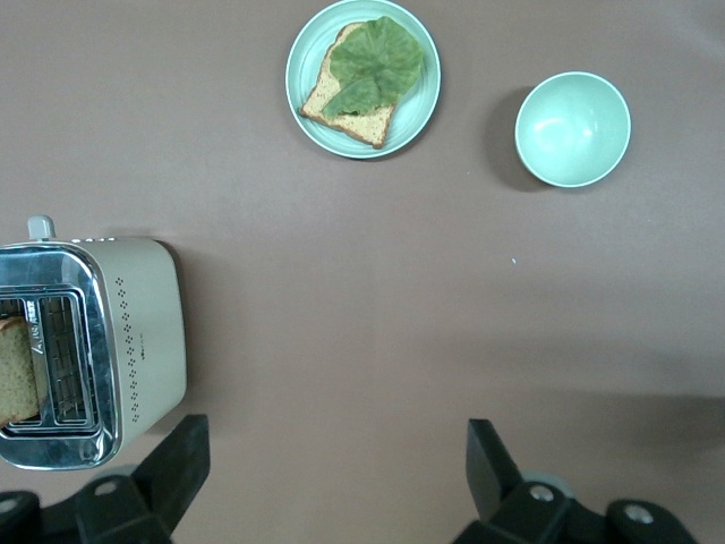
The green bowl has a width of 13.5 centimeters.
Of the plate and the toaster, the camera is closer to the toaster.
Judging by eye, the green bowl is 56.0 centimeters from the camera.
